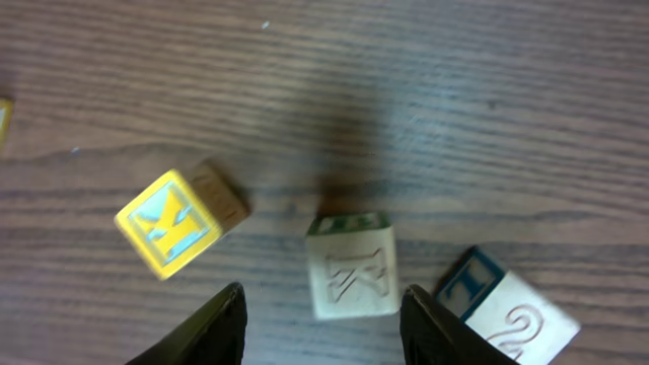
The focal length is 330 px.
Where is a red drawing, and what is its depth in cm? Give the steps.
Pixel: (361, 269)
Edges: (330, 279), (386, 271)
Span in pixels = √((386 - 330)² + (279 - 271)²) = 57 px
Physical span ≈ 1.9 cm
Distance = focal length · physical span / span in pixels = 330 · 1.9 / 57 = 11.0 cm
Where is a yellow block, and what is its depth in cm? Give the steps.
Pixel: (169, 227)
Edges: (142, 192), (194, 257)
Span in pixels = √((194 - 142)² + (257 - 192)²) = 83 px
Physical span ≈ 2.9 cm
Distance = focal length · physical span / span in pixels = 330 · 2.9 / 83 = 11.5 cm
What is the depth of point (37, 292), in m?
0.159
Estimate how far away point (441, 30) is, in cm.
12.8
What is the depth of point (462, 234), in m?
0.135
